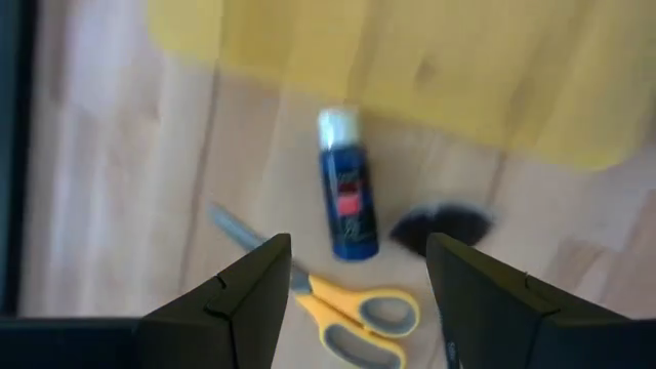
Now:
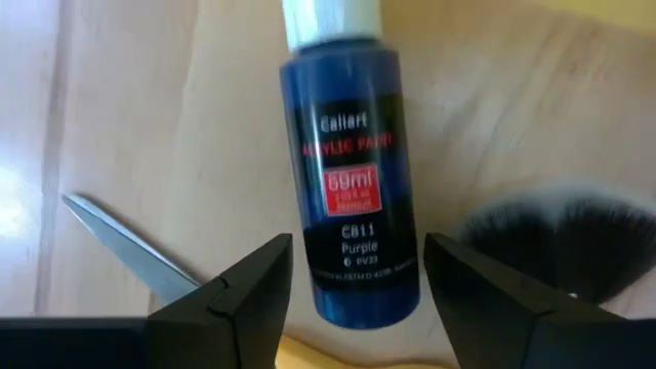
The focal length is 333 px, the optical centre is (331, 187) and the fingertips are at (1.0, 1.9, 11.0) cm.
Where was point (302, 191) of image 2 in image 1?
[327, 204]
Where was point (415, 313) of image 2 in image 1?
[378, 256]
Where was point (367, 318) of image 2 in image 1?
[354, 256]
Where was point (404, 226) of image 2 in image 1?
[370, 217]
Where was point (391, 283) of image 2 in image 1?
[366, 241]
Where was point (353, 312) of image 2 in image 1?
[350, 253]
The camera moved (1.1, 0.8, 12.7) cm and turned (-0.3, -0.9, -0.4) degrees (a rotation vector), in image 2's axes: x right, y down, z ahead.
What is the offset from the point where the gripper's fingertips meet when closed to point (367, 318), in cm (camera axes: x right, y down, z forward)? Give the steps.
Match in image 1: (354, 256)
Lens distortion: small
Corrected for the turn = (354, 256) rotated by (0.3, 0.9, 0.4) degrees = (359, 254)
Shift in y = 254 − 318 = -64 px
Pixels from centre = 254 − 187 = 67 px
Depth = (focal length × move down − pixels from centre × move ahead) / shift = (333 × 0.8 − 67 × 12.7) / (-64) = (266.4 − 850.9) / (-64) = -584.5 / (-64) = 9.1 cm
Right of the camera = (x − centre x) × depth / focal length = (367 − 331) × 9.1 / 333 = 1.0 cm
Down from the camera = (y − centre y) × depth / focal length = (318 − 187) × 9.1 / 333 = 3.6 cm
From the fingertips = (right, down, depth) − fingertips = (1.0, 3.6, 9.1) − (1.0, 1.9, 11.0) = (0.0, 1.7, -1.9) cm
If I closed now, would that point be between the fingertips? yes
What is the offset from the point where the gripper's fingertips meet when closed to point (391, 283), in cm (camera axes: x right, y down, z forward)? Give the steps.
Match in image 1: (366, 241)
Lens distortion: small
Corrected for the turn = (366, 241) rotated by (0.3, 0.9, 0.4) degrees = (371, 240)
Shift in y = 240 − 283 = -43 px
Pixels from centre = 240 − 187 = 53 px
Depth = (focal length × move down − pixels from centre × move ahead) / shift = (333 × 0.8 − 53 × 12.7) / (-43) = (266.4 − 673.1) / (-43) = -406.7 / (-43) = 9.5 cm
Right of the camera = (x − centre x) × depth / focal length = (391 − 331) × 9.5 / 333 = 1.7 cm
Down from the camera = (y − centre y) × depth / focal length = (283 − 187) × 9.5 / 333 = 2.7 cm
From the fingertips = (right, down, depth) − fingertips = (1.7, 2.7, 9.5) − (1.0, 1.9, 11.0) = (0.7, 0.8, -1.5) cm
If I closed now, would that point be between the fingertips? yes
